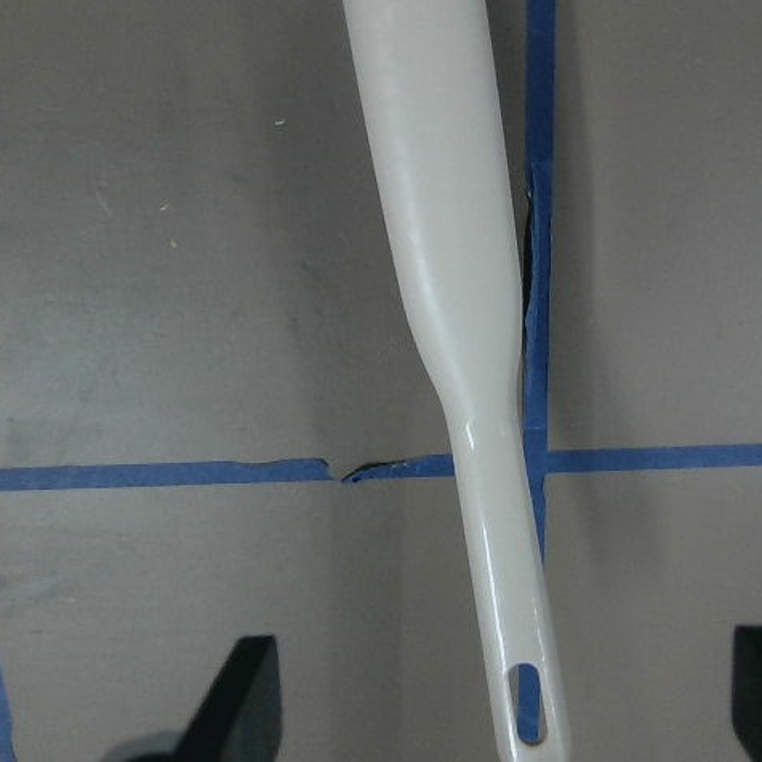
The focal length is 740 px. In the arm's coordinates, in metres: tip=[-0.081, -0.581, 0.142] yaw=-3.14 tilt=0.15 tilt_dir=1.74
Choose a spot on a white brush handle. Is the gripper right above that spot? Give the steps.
White brush handle: at (421, 45)
Going straight down, the gripper lands at: (478, 510)
Error right in the picture ≈ -0.014 m
Error up in the picture ≈ 0.136 m
Picture right, in the arm's axes = (cos(yaw), sin(yaw)) = (cos(-3.14), sin(-3.14)) = (-1.000, -0.002)
Picture up, in the arm's axes = (-sin(yaw), cos(yaw)) = (0.002, -1.000)
Move = error right × picture right + error up × picture up = -0.014 × (-1.000, -0.002) + 0.136 × (0.002, -1.000) = (0.014, -0.136) m
Target = tip + move = (-0.081, -0.581) + (0.014, -0.136) = (-0.067, -0.717) m
Distance to move = √(0.014² + (-0.136)²) = 0.137 m
Lined up (within 0.02 m)? 0.137 ≥ 0.02, so no
